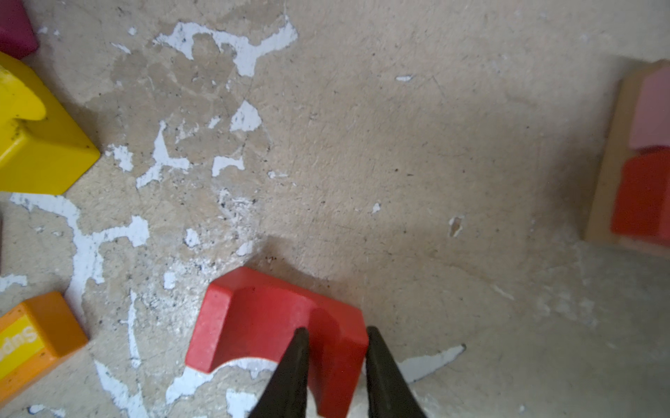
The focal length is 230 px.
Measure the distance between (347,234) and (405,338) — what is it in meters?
0.05

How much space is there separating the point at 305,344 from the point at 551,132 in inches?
5.53

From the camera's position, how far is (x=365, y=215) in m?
0.11

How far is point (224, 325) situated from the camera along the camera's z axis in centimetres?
8.6

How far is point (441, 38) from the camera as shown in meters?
0.11

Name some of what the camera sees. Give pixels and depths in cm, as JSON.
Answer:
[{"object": "red arch", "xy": [261, 314], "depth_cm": 10.1}]

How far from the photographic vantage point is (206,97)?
115 millimetres

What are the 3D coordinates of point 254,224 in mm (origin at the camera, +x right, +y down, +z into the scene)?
(-38, 7, 113)

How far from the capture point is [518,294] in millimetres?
110

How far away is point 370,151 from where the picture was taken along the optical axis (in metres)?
0.11

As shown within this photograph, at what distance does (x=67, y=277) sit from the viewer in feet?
0.38

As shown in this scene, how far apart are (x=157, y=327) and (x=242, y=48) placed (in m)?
0.13

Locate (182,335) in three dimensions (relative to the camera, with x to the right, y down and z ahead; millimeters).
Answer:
(-73, 58, 113)

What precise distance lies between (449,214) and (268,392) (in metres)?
0.10

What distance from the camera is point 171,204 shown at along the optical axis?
11.4 cm
